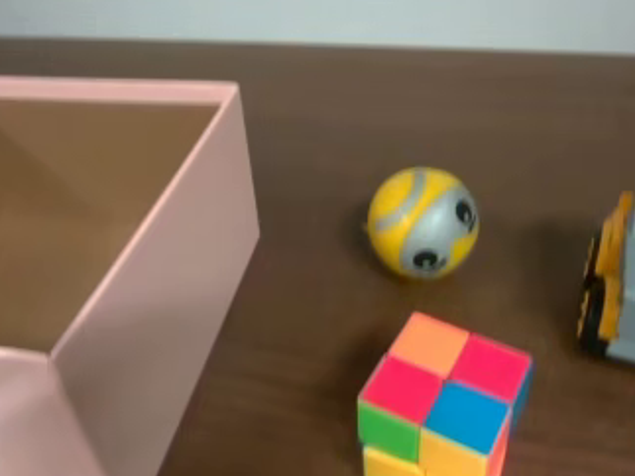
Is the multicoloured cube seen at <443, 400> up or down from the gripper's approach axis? down
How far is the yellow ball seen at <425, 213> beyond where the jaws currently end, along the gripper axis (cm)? 21.2 centimetres
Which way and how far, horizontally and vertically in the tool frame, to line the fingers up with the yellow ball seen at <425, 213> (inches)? right by 2.4 inches / down by 3.0 inches
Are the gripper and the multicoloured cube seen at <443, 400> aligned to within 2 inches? no
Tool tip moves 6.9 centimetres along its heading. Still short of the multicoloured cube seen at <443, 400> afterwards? yes
